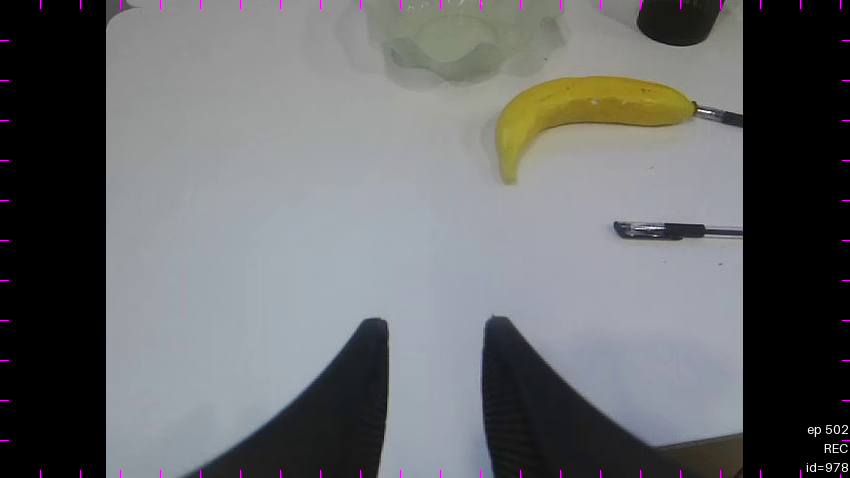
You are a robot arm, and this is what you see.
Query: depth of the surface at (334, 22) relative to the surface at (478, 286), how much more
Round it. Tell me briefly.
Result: The surface at (334, 22) is farther by 0.21 m.
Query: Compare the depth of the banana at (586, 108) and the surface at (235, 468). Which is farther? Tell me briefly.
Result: The banana at (586, 108), I'd say.
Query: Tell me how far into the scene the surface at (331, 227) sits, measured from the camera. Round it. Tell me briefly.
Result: 0.41 m or so.
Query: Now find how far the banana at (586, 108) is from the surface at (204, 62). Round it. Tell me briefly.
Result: I'd say 0.41 m.
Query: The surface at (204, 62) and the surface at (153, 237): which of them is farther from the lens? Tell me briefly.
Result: It would be the surface at (204, 62).
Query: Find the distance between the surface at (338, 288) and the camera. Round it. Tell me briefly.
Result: The camera is 0.38 m from the surface at (338, 288).
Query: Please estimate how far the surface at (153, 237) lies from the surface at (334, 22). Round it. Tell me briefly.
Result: That's roughly 0.33 m.
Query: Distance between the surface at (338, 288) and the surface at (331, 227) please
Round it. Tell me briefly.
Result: Close to 0.06 m.
